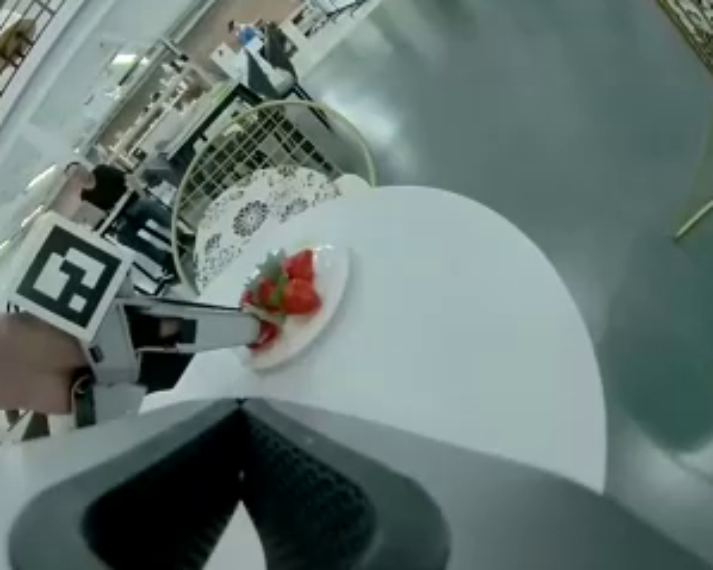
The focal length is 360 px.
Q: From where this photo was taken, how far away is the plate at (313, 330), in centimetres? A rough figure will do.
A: Approximately 29 centimetres.
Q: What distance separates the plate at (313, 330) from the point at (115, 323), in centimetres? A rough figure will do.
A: Approximately 15 centimetres.
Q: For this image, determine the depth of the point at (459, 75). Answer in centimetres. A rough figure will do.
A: Approximately 188 centimetres.
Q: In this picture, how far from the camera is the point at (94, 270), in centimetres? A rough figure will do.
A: Approximately 18 centimetres.
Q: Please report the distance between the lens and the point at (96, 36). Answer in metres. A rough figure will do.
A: Approximately 3.03 metres.
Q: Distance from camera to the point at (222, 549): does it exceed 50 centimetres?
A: No.
